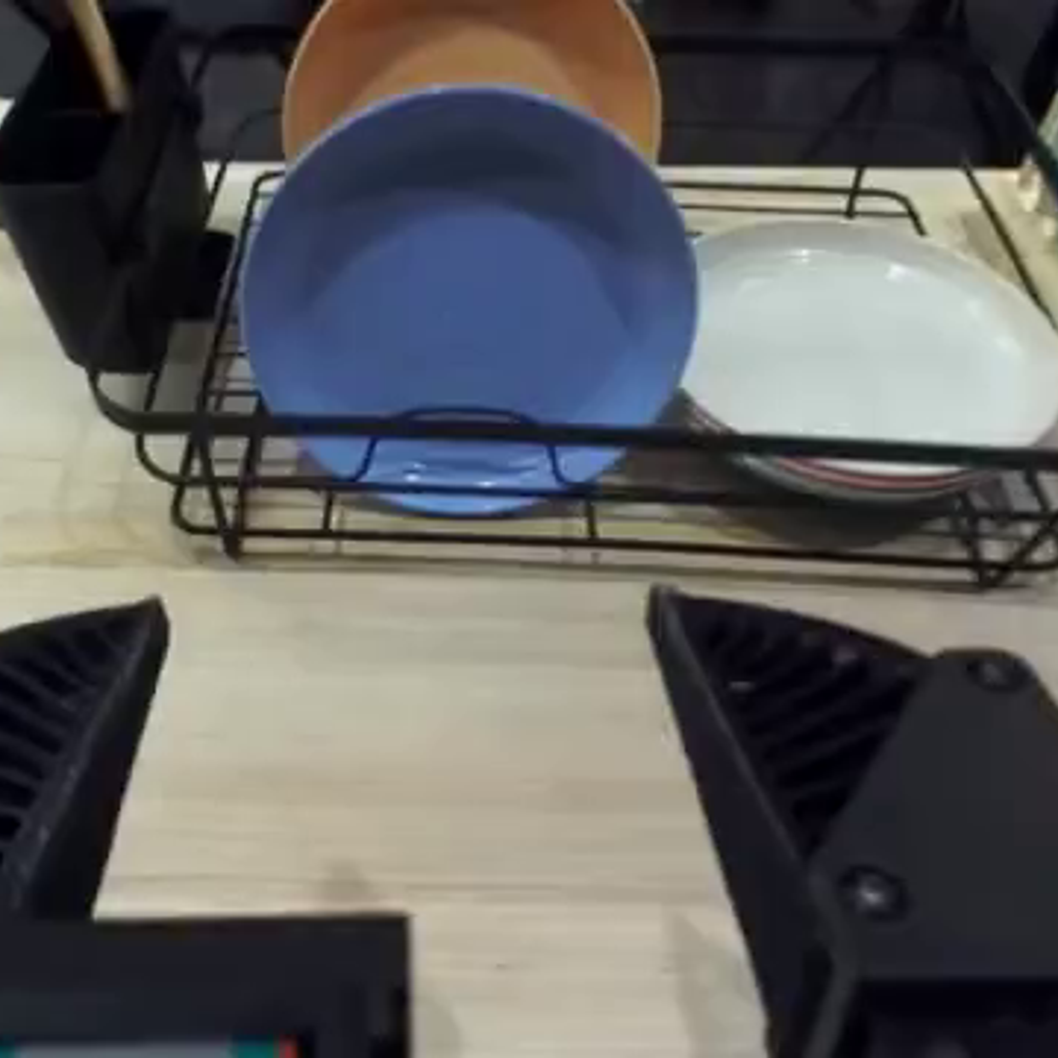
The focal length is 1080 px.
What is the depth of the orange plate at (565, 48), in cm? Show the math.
Actual span ~ 16.8 cm
Opposite edges: (289, 79), (656, 79)
Apparent span = 656 - 289 = 367 px
Distance from the camera = focal length * actual span / apparent span = 1080 * 16.8 / 367 = 49.4 cm
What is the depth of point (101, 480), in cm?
48.5
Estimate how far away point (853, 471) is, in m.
0.412
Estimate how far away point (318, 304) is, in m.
0.432
